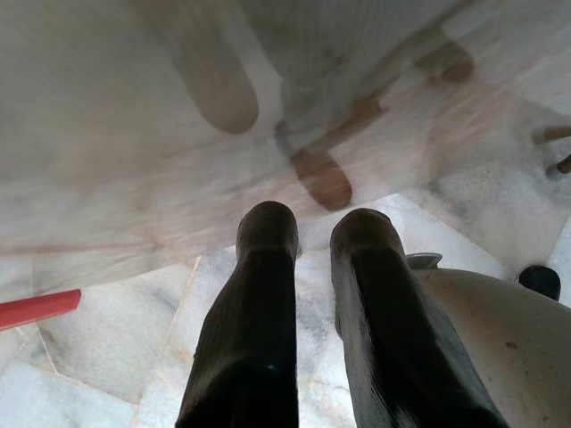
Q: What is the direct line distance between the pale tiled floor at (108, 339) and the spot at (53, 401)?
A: 6.6 in
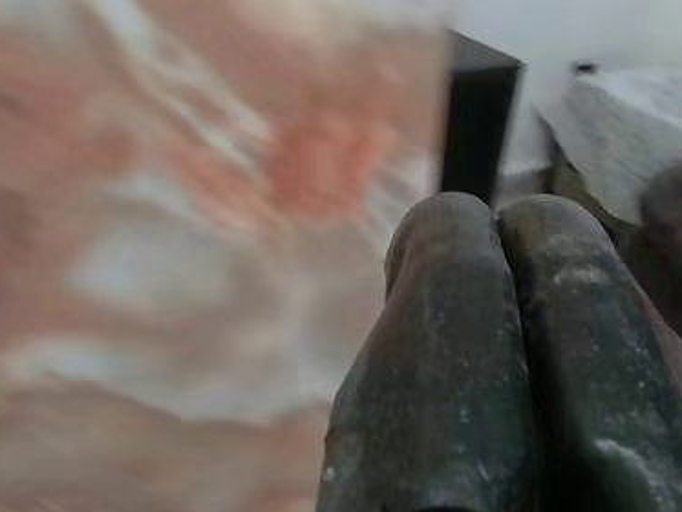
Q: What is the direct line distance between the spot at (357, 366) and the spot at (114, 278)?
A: 5.4 in
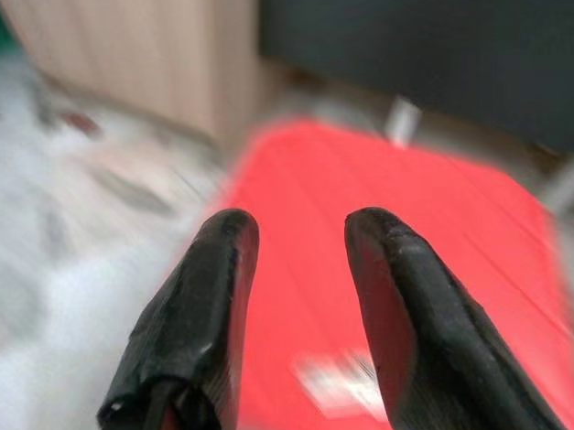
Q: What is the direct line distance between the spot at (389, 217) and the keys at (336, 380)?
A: 5.3 in
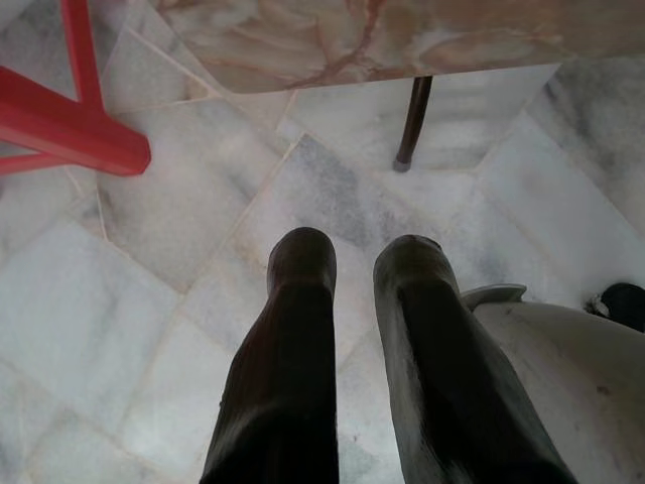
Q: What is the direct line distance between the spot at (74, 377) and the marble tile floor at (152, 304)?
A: 7.9 in
